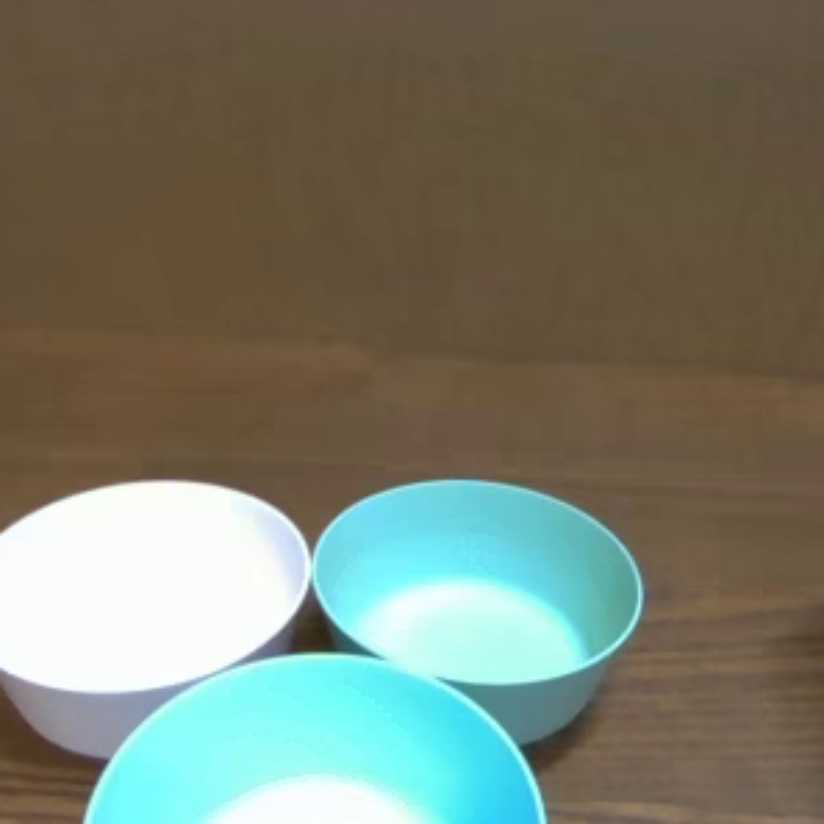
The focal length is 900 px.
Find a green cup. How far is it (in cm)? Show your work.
Location: (478, 584)
Endpoints: (342, 516), (609, 658)
Span in the image = √((609 - 342)² + (658 - 516)²) = 302 px
Actual span ≈ 11.7 cm
Depth = focal length · actual span / span in the image = 900 · 11.7 / 302 = 34.9 cm
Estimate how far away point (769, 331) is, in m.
0.599
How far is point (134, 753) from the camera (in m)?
0.250
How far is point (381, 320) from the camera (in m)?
0.614
